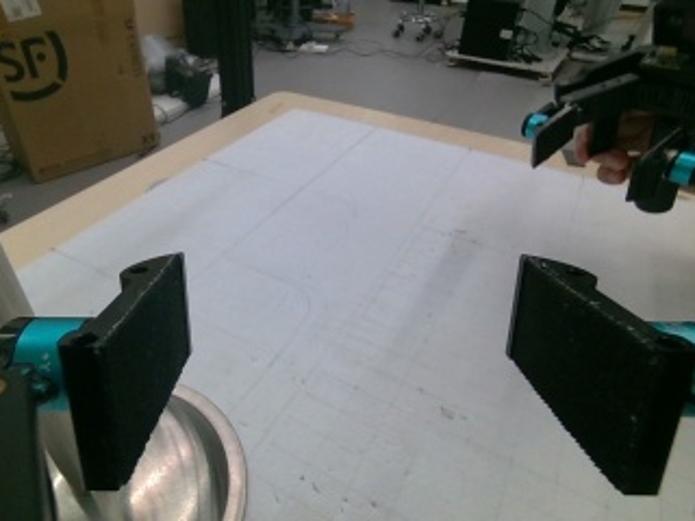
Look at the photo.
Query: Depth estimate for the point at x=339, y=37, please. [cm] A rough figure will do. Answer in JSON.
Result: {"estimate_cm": 358}
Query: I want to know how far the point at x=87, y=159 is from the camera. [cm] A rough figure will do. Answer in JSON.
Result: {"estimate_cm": 174}
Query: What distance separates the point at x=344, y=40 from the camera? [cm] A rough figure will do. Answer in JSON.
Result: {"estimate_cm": 356}
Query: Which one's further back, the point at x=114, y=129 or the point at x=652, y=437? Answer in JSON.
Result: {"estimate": "point at x=114, y=129"}
